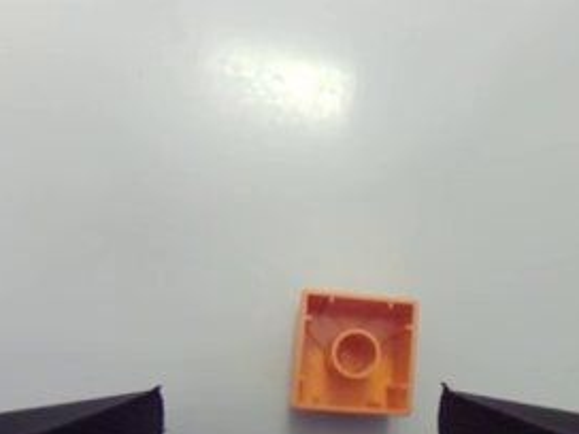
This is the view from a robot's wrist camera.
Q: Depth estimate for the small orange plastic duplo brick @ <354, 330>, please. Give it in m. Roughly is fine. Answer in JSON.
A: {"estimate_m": 0.13}
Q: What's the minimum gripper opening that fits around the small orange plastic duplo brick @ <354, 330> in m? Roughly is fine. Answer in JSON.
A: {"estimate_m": 0.03}
